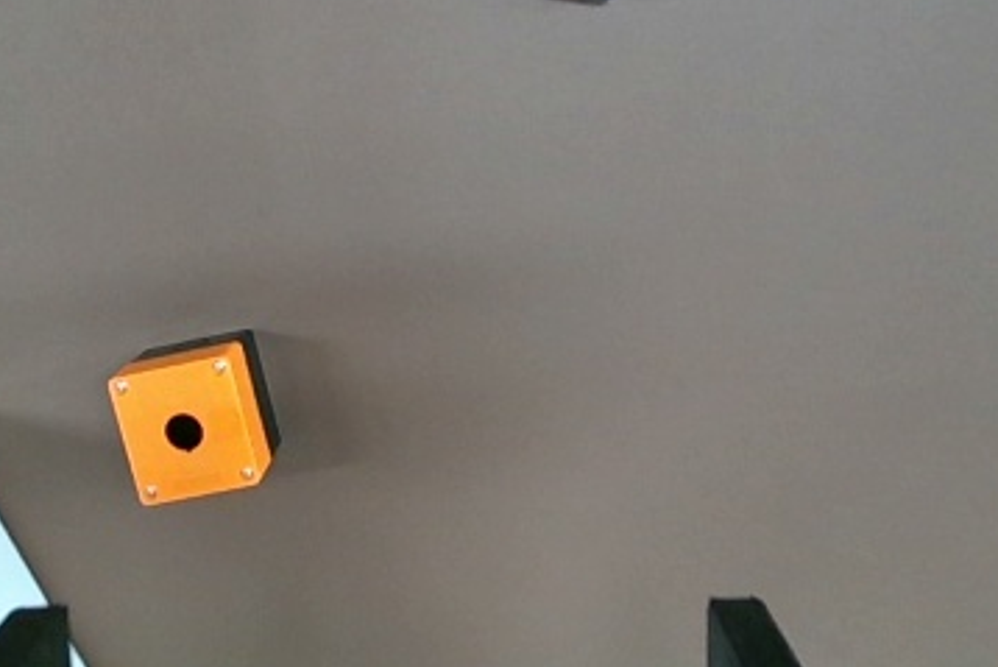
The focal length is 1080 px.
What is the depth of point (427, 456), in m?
0.67
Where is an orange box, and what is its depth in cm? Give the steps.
Location: (190, 403)
Endpoints: (123, 438), (269, 401)
Span in pixels = √((269 - 123)² + (438 - 401)²) = 151 px
Real span ≈ 8.4 cm
Distance = focal length × real span / span in pixels = 1080 × 8.4 / 151 = 60.1 cm
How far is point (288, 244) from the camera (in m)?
0.65
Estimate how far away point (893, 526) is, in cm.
66.7
